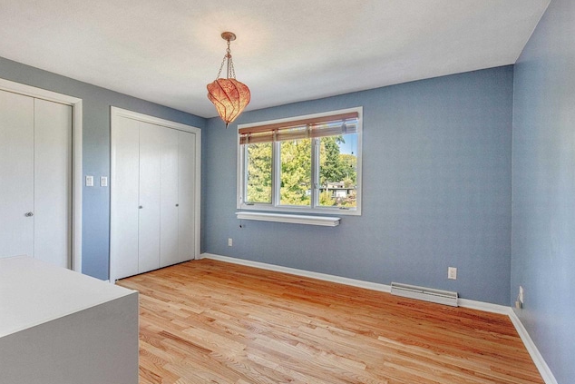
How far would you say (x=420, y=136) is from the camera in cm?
298

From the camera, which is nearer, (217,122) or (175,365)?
(175,365)

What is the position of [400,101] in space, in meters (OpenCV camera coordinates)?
(1.23, -0.98, 3.08)

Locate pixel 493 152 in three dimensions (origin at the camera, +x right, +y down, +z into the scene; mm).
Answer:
(1913, -362, 2630)

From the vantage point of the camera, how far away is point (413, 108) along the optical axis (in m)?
3.01

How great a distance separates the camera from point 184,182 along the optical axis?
4301 mm

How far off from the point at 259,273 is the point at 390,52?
293 centimetres

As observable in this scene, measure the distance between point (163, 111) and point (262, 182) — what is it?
169 cm

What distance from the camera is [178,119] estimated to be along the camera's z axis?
13.7 ft

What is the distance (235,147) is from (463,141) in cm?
295

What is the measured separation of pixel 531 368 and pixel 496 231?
1166 mm

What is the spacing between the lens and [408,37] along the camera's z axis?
2.16m

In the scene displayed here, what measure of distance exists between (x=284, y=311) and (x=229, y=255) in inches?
75.8

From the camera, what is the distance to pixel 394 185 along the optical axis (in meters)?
3.12

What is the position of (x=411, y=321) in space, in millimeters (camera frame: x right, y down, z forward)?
(1068, 1118, 2447)

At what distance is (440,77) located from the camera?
287 cm

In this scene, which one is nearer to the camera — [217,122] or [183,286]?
[183,286]

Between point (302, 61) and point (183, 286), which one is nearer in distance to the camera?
point (302, 61)

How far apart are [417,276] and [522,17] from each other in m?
2.33

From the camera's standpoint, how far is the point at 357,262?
3.31 m

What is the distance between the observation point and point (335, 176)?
3547 mm

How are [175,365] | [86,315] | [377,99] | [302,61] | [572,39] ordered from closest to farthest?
[86,315]
[572,39]
[175,365]
[302,61]
[377,99]

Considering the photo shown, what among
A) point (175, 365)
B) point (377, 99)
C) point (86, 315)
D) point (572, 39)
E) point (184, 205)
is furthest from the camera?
point (184, 205)
